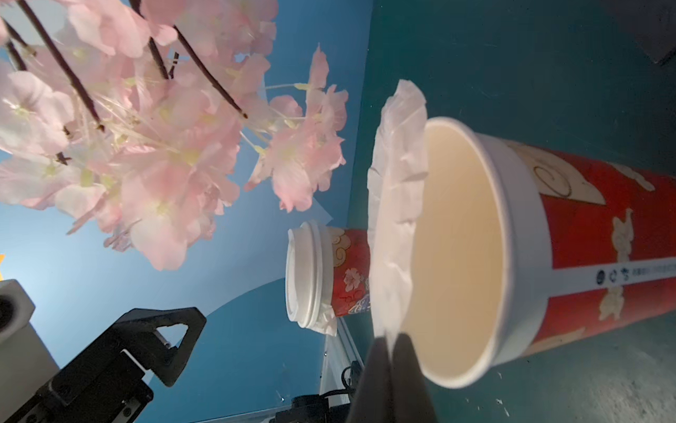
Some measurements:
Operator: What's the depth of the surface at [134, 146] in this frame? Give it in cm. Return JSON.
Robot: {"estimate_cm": 15.5}
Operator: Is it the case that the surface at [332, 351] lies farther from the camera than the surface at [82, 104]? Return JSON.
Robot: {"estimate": true}
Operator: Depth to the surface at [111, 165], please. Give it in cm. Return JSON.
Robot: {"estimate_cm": 15.0}
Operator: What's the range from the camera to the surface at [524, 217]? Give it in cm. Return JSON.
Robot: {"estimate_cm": 9.6}
